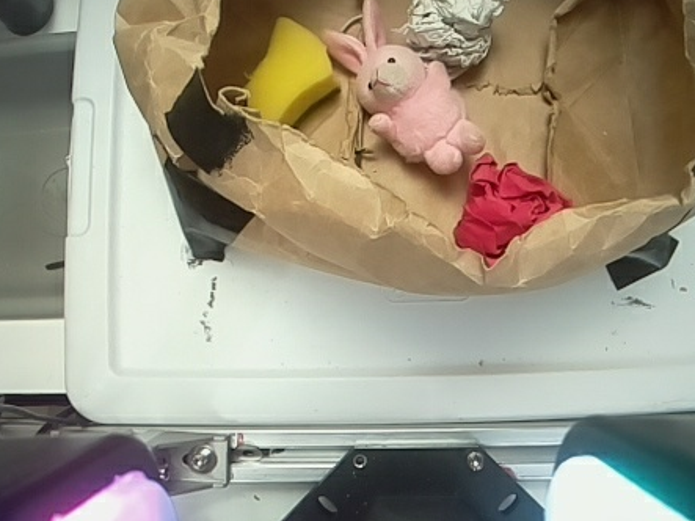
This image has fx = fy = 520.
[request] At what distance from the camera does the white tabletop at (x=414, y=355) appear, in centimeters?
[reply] around 27.8 cm
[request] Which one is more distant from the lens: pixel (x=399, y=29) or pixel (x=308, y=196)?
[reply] pixel (x=399, y=29)
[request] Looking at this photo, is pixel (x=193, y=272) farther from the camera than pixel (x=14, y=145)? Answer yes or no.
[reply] no
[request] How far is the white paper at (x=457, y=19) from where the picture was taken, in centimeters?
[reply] around 26.2 cm
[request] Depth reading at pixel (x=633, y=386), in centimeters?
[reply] around 27.1 cm
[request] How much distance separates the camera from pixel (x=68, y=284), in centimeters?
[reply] around 29.2 cm
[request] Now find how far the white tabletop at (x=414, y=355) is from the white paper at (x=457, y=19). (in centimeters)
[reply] around 17.5 cm
